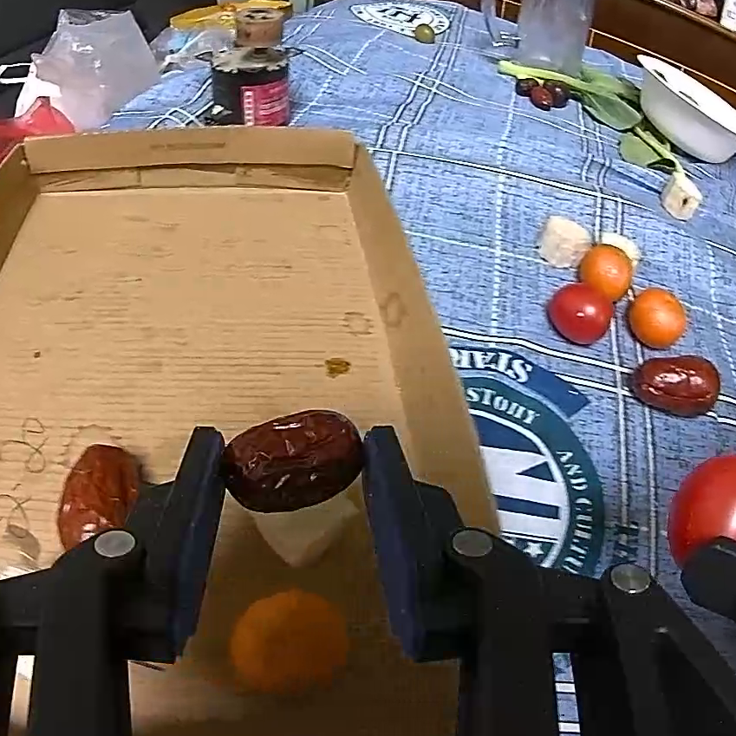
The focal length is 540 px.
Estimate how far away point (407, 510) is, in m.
0.088
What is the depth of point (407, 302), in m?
0.226
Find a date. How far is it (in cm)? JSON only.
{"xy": [293, 460], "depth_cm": 11.0}
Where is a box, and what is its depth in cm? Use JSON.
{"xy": [179, 151], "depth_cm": 29.7}
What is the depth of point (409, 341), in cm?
21.7
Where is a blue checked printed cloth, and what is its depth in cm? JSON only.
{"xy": [707, 255], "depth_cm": 27.4}
